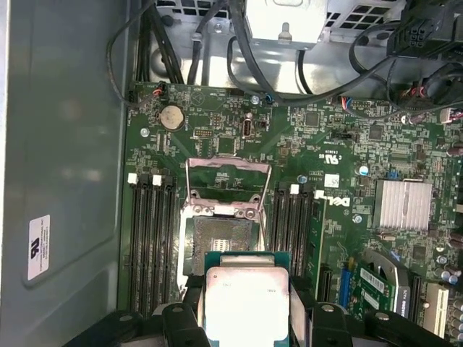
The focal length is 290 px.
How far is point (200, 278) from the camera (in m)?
0.144
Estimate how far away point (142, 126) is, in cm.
25.3
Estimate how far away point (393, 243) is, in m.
0.263
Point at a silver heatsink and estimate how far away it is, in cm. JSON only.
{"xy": [402, 204], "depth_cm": 24.9}
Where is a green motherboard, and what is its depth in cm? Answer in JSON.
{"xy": [328, 158], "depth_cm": 25.8}
